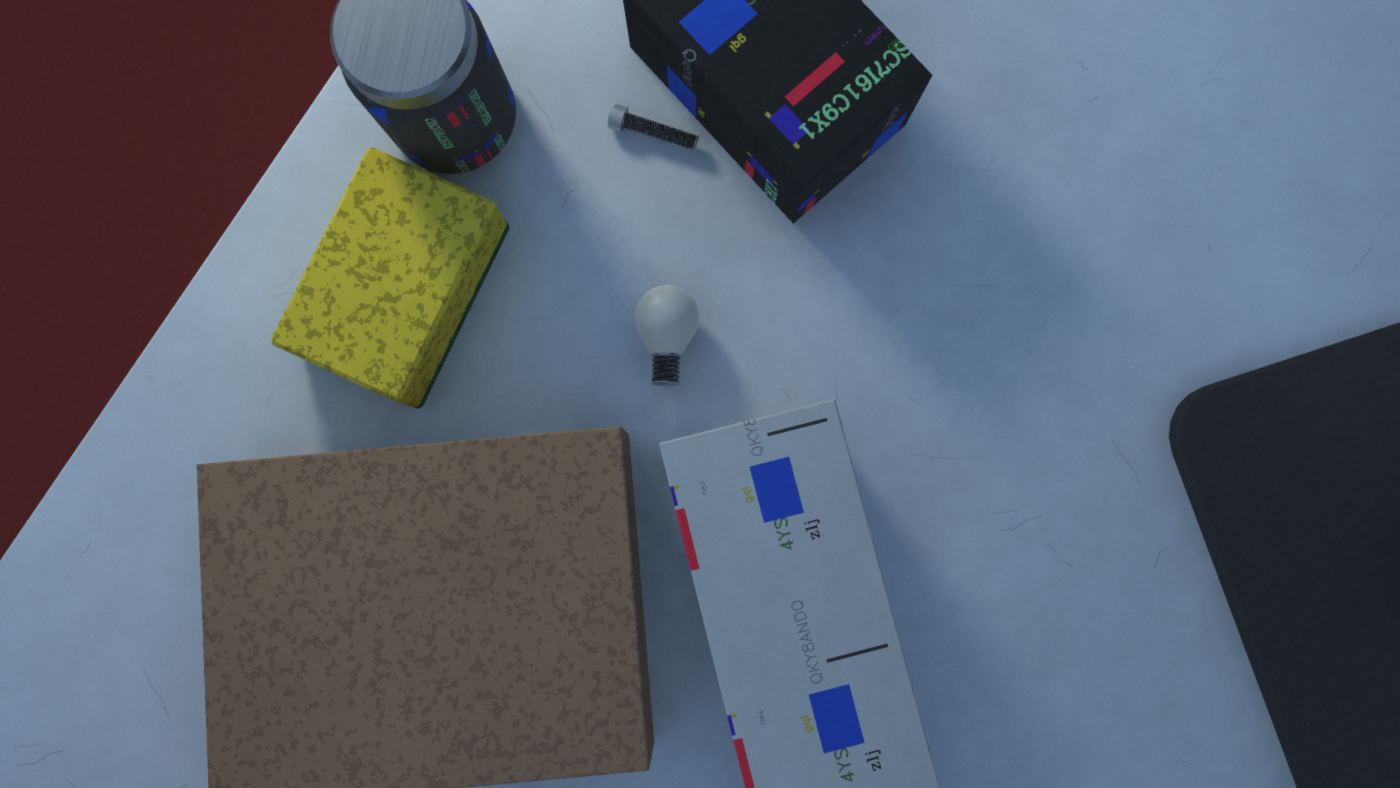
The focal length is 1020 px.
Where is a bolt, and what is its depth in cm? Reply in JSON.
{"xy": [649, 127], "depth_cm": 49.7}
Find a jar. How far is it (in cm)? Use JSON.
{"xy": [426, 78], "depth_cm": 41.0}
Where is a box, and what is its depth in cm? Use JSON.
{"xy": [424, 615], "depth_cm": 43.1}
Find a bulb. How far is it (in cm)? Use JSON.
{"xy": [666, 329], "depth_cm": 46.7}
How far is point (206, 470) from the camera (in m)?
0.44
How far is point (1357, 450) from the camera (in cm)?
47.9
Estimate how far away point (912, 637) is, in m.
0.48
